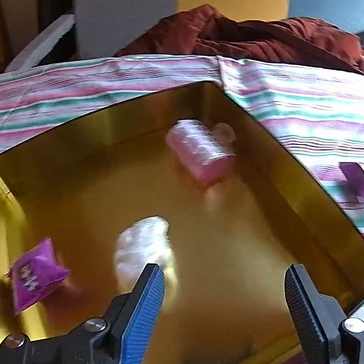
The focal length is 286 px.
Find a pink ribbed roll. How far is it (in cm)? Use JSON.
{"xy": [200, 150], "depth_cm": 25.8}
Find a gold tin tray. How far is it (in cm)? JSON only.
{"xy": [13, 194], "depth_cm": 25.6}
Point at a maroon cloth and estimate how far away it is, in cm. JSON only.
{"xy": [267, 37], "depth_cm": 54.9}
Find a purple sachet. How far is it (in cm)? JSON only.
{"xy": [38, 278], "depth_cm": 17.3}
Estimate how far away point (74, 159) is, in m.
0.285
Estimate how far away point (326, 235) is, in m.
0.226
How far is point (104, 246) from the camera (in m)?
0.231
